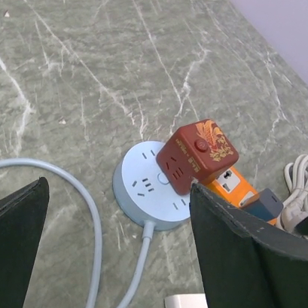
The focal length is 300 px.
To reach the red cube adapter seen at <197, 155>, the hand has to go right.
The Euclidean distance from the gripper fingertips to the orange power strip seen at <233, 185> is 251 mm.
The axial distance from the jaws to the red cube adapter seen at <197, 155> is 100 mm.
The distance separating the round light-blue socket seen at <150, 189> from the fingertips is 169 mm.
